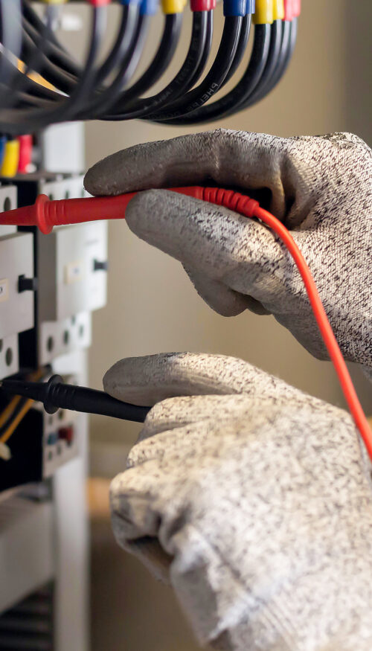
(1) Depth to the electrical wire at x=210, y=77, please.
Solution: Maybe 17.2 in.
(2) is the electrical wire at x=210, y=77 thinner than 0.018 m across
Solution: yes
